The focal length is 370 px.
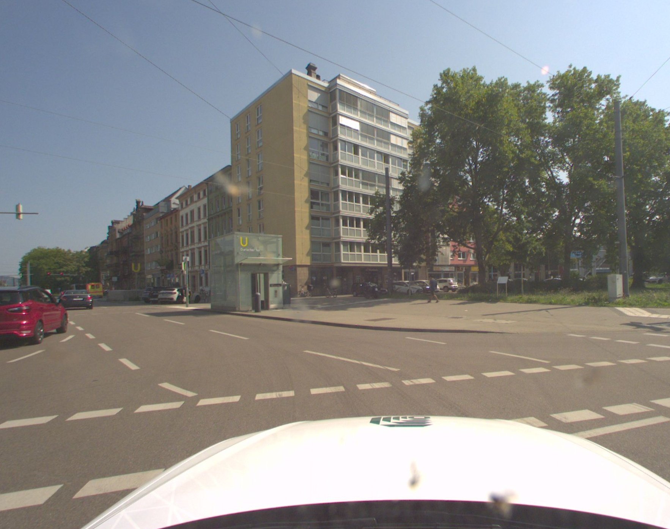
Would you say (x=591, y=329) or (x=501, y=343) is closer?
(x=501, y=343)

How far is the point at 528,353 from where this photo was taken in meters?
6.65

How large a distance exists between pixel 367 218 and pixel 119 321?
94.6ft

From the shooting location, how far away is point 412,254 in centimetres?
2751

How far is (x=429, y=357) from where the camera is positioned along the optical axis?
6.71 metres

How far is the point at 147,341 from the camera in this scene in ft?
35.0

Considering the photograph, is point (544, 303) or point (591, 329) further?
point (544, 303)

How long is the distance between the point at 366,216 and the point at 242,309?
23.8 meters

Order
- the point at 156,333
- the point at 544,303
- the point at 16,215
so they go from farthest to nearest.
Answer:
1. the point at 16,215
2. the point at 544,303
3. the point at 156,333

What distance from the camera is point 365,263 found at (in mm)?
41350

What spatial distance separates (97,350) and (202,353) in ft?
8.58

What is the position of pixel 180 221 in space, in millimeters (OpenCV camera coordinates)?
(-25930, -7283, 69170)

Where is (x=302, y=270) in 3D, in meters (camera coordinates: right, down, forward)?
(-2.97, 0.66, 38.35)

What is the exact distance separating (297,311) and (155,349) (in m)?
9.66

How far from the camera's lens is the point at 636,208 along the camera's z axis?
2787 centimetres

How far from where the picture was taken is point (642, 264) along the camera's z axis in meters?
32.7

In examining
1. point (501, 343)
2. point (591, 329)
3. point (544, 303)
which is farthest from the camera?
point (544, 303)

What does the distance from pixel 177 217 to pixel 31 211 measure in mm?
46911

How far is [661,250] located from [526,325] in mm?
27531

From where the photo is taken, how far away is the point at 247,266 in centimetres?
2127

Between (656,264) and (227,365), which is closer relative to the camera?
(227,365)

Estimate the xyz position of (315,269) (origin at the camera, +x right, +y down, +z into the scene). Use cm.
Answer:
(-180, 59, 3924)

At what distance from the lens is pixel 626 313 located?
1256 cm
